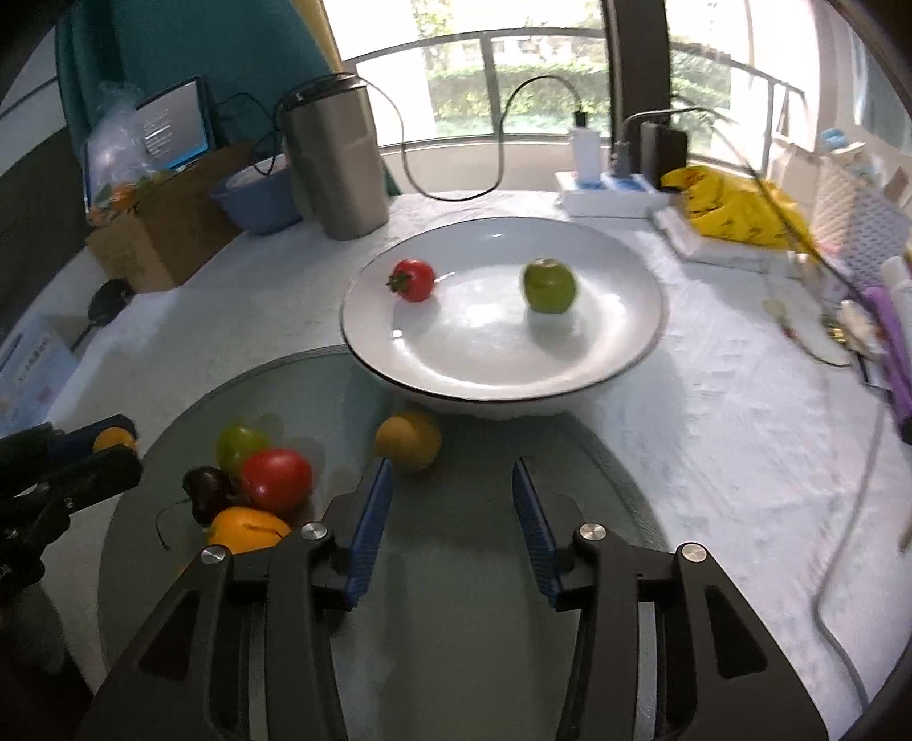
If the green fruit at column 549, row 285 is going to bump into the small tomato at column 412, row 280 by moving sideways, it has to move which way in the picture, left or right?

left

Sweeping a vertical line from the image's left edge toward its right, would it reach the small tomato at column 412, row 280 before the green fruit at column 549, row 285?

yes

